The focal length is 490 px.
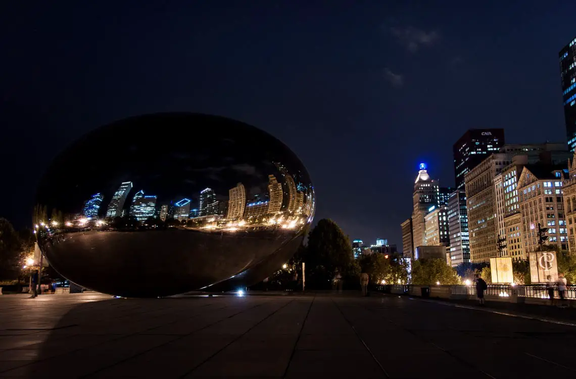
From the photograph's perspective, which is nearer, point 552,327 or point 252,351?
point 252,351

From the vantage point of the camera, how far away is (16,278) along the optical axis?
62.1 metres

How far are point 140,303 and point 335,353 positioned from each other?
497 inches

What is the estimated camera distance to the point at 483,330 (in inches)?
407

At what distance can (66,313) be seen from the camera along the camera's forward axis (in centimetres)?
1462

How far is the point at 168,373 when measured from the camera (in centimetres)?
575

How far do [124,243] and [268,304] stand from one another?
6282 mm

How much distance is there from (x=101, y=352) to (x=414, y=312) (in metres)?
11.0

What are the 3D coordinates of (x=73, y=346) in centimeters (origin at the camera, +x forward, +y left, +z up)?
(782, 344, -252)

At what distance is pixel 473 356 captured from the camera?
23.1 ft

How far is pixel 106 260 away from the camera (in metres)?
15.9

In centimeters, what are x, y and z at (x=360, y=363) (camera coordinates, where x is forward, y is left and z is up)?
(643, -95, -229)

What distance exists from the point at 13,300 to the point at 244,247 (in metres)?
15.1

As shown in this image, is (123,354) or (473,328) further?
(473,328)

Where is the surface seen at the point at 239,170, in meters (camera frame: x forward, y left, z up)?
(15.98, 1.59, 0.62)

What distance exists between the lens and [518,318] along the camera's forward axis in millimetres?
13945

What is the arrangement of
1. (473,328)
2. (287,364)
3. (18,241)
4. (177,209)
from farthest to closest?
(18,241) → (177,209) → (473,328) → (287,364)

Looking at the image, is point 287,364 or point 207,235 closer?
point 287,364

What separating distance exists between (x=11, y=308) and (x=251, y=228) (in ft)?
31.4

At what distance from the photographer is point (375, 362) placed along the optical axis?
21.3 feet

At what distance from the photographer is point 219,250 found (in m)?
16.1

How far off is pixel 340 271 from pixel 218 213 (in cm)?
4481

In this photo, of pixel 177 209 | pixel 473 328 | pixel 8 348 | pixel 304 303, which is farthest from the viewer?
pixel 304 303
